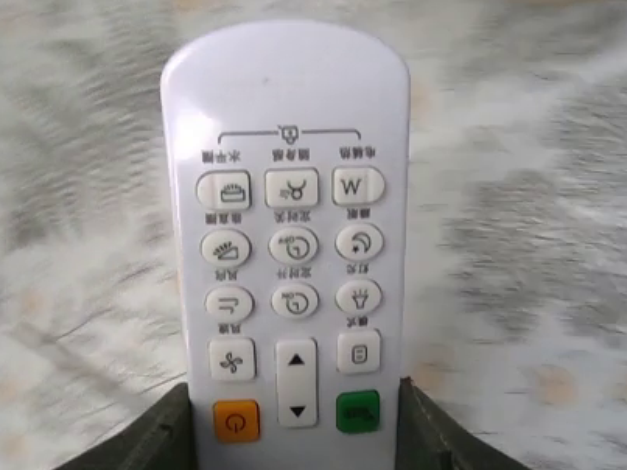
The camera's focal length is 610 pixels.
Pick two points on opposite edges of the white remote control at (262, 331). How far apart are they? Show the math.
Physical span ≈ 4.4 cm
Edges: (184, 331), (402, 331)
Span in pixels = 402 − 184 = 218 px
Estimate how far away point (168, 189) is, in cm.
26.9
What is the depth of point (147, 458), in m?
0.095
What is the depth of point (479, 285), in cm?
21.9
